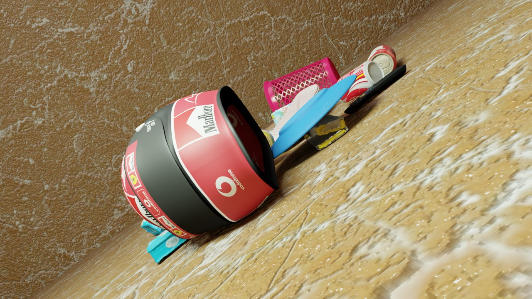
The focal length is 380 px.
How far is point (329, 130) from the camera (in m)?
0.694
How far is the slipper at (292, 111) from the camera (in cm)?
94.0
